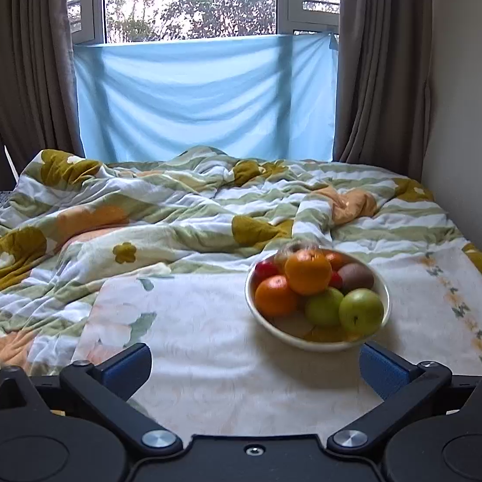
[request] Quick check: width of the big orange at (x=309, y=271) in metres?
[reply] 0.055 metres
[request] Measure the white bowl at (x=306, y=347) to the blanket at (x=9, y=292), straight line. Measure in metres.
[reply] 0.827 metres
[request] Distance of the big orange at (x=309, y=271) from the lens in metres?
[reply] 0.374 metres
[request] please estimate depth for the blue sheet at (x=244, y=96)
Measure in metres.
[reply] 1.414 metres
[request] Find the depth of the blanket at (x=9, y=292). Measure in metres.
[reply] 0.718 metres
